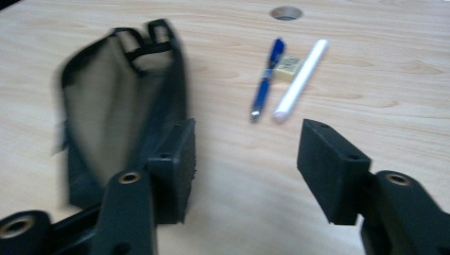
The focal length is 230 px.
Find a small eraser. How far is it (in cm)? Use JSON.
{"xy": [288, 66], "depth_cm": 25.6}
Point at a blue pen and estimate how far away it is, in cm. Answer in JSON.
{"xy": [278, 45], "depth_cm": 28.7}
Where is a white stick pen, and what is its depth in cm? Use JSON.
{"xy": [287, 104], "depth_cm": 22.3}
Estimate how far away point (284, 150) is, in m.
0.203
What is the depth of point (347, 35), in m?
0.306
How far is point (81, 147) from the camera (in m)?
0.155
